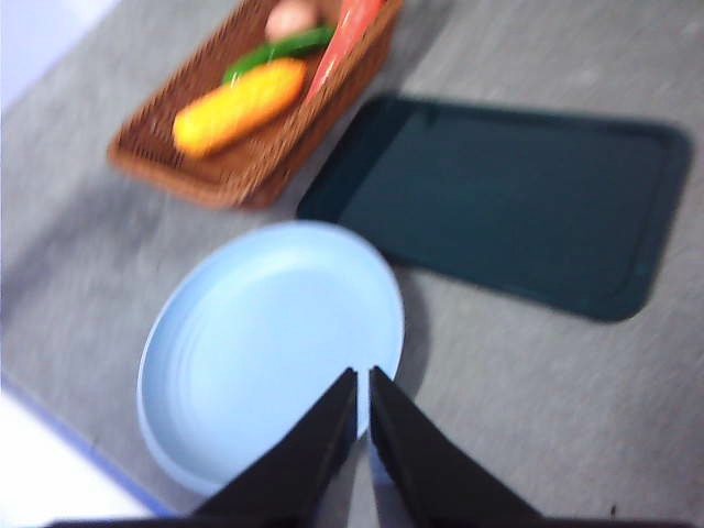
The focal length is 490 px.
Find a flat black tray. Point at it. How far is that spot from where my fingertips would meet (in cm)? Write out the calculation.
Where the fingertips would meet: at (364, 381), depth ≈ 12.3 cm
Flat black tray: at (517, 197), depth ≈ 35.5 cm
Forward = object depth − fingertip depth = 35.5 − 12.3 = 23.2 cm
Right of the fingertips ≈ 11.1 cm
Down from the fingertips ≈ -7.6 cm
Straight-line distance = √(forward² + right² + down²) = √(23.2² + 11.1² + (-7.6)²) = 26.8 cm
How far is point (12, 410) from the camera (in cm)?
42.0
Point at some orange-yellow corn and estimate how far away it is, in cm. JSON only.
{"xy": [239, 106], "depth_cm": 45.0}
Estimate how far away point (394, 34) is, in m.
0.510
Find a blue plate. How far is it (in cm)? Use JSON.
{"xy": [270, 342], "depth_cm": 36.9}
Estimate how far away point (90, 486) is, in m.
0.358
